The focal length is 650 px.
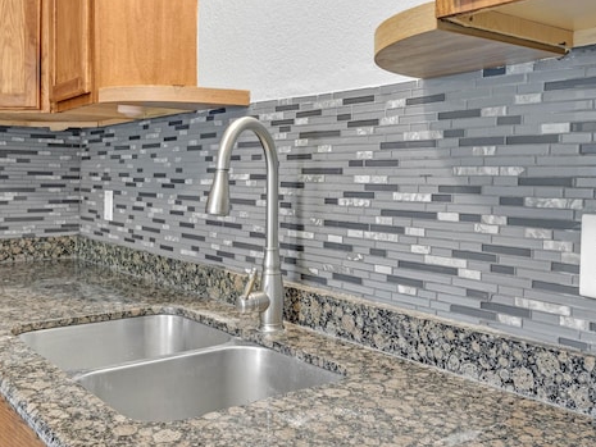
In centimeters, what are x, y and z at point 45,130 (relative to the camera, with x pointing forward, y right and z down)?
(249, -96, -36)

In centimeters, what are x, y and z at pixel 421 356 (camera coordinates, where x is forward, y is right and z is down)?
(112, 21, 23)

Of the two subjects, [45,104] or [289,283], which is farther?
[45,104]

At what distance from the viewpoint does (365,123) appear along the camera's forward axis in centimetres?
127

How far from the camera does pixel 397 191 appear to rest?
1.20 m

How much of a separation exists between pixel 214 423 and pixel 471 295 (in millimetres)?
469

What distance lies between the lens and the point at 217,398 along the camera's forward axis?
1.31 metres

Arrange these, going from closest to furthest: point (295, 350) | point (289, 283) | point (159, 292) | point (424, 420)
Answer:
point (424, 420), point (295, 350), point (289, 283), point (159, 292)

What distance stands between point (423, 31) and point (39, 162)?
204 centimetres

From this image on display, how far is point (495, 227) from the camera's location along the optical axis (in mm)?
1019

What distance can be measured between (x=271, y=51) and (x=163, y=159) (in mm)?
600

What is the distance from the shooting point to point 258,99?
1573mm

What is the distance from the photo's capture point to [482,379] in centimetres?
101

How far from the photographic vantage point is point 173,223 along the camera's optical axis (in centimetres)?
193

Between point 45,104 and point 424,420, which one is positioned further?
point 45,104

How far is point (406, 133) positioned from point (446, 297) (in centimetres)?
31

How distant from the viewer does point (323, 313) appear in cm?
133

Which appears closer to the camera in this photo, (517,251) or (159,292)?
(517,251)

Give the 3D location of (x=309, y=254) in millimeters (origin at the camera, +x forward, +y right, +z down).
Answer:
(1411, 25, 67)

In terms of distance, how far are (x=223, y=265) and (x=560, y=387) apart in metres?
0.99

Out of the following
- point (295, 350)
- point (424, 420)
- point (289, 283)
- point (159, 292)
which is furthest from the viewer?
point (159, 292)

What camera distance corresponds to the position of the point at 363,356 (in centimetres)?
117

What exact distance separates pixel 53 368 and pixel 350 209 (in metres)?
0.62
